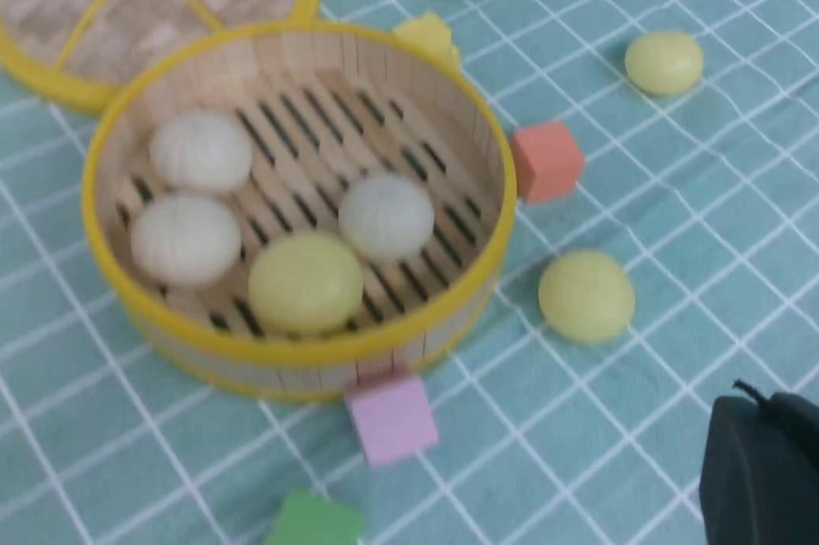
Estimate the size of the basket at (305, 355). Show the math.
Physical size ≈ 21.5 cm
Edge pixels: (102, 274), (506, 139)
Size in pixels = √((506 − 102)² + (274 − 139)²) = 426 px
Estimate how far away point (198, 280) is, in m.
0.351
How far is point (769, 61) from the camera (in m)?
0.569
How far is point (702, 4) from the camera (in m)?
0.598
